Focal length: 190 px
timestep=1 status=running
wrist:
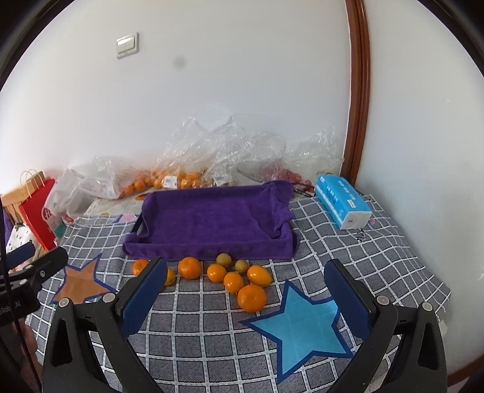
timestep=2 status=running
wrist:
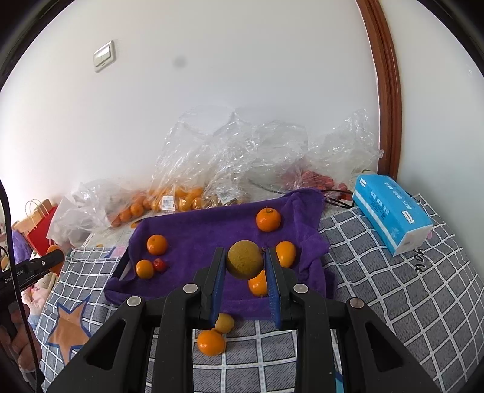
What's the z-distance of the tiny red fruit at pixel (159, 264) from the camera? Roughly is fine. 28 centimetres
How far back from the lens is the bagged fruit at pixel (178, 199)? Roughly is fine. 43 centimetres
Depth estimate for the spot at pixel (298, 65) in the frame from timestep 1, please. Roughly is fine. 46 centimetres
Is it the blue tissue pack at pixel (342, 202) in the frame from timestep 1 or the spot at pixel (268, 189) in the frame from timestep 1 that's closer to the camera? the blue tissue pack at pixel (342, 202) in the frame from timestep 1
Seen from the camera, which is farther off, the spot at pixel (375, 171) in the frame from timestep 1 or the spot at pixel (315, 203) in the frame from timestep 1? the spot at pixel (375, 171) in the frame from timestep 1
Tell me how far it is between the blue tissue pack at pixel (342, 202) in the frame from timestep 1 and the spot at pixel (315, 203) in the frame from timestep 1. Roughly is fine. 8 centimetres
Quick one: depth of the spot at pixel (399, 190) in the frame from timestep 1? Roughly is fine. 42 centimetres
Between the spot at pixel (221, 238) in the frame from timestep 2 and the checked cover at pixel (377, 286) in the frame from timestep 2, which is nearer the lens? the checked cover at pixel (377, 286) in the frame from timestep 2
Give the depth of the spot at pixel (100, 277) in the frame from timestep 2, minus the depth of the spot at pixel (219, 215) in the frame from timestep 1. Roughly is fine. -16 centimetres
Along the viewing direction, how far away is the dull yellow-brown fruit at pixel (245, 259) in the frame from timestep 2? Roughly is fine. 11 centimetres
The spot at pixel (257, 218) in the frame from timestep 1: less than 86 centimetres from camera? yes
